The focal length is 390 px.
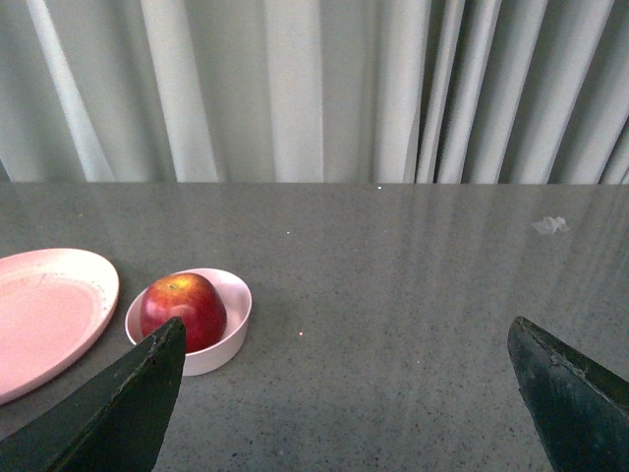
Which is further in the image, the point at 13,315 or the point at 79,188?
the point at 79,188

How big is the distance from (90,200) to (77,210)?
3.9 cm

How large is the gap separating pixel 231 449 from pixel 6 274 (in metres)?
0.379

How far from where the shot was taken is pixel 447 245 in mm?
550

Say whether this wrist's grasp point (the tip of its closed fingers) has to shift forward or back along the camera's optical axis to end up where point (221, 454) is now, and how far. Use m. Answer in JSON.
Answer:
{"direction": "forward", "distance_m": 0.204}

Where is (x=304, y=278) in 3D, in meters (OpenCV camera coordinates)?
(-0.013, 0.048, 0.490)

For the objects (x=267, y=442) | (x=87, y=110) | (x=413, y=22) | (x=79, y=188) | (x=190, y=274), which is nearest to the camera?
(x=267, y=442)

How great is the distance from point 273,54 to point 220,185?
250 millimetres

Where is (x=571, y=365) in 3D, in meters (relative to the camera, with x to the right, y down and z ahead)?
(0.052, 0.025, 0.079)

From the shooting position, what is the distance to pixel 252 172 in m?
0.748

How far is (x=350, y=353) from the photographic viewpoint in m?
0.389

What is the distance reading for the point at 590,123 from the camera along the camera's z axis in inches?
25.37

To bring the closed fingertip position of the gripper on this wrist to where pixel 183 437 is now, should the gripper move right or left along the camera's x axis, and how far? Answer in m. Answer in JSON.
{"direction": "left", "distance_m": 0.115}

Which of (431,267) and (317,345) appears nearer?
(317,345)

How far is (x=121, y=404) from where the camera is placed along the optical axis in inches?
2.82

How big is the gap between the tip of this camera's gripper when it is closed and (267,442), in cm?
25.8

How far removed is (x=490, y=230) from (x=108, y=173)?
2.235 feet

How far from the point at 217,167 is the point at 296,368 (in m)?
0.469

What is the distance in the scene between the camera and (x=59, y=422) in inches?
2.54

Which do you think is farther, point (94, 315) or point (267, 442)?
point (94, 315)

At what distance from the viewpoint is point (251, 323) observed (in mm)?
425

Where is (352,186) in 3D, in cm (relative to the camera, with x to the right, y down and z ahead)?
(7.0, -10.0, 72.4)

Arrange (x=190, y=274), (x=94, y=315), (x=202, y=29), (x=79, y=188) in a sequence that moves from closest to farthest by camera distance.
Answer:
(x=190, y=274) → (x=94, y=315) → (x=202, y=29) → (x=79, y=188)

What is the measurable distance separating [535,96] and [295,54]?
1.275 feet

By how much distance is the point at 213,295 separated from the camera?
0.381 metres

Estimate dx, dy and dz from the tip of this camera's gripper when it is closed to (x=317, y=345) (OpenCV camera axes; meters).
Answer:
(-0.005, 0.084, 0.297)

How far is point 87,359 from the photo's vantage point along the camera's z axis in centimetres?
38.4
